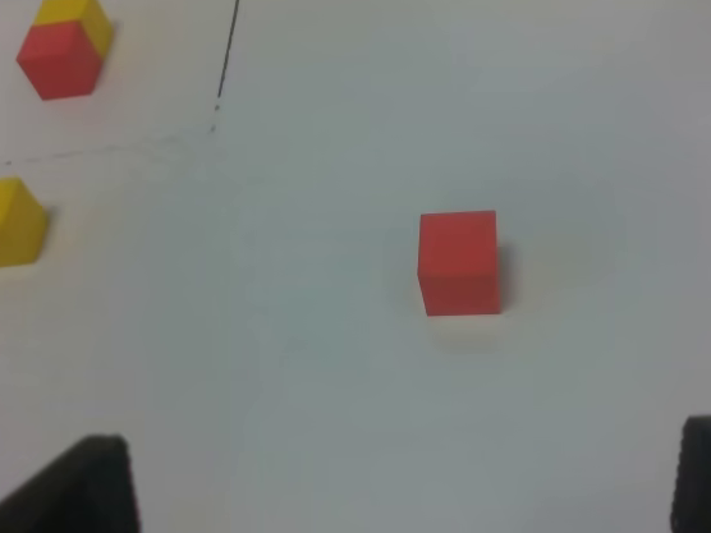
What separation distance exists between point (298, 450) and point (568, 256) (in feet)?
0.60

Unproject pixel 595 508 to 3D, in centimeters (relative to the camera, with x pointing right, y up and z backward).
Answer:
(10.7, -10.8, -34.7)

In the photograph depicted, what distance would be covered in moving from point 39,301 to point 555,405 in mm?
312

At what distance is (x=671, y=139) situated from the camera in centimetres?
47.4

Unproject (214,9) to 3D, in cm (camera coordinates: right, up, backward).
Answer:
(-11.6, 21.2, -65.0)

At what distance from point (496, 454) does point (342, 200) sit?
19.4cm

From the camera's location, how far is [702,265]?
1.364ft

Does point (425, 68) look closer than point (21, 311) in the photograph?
No

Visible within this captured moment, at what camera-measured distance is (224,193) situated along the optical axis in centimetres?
51.4

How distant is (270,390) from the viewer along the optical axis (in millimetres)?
414

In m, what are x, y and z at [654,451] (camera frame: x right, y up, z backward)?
(0.137, -0.085, -0.358)

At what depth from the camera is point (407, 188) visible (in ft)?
1.60

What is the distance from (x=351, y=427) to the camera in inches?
15.45

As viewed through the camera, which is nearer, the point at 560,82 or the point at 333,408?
the point at 333,408

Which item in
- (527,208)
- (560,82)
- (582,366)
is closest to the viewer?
(582,366)

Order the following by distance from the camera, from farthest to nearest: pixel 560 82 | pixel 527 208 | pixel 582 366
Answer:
pixel 560 82 → pixel 527 208 → pixel 582 366

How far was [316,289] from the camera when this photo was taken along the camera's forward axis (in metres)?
0.45

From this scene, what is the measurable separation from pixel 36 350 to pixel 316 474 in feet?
0.62

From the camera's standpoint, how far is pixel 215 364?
1.413ft

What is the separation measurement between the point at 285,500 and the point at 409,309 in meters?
0.12

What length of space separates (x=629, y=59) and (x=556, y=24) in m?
0.06

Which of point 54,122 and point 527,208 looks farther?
point 54,122

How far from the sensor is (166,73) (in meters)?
0.61
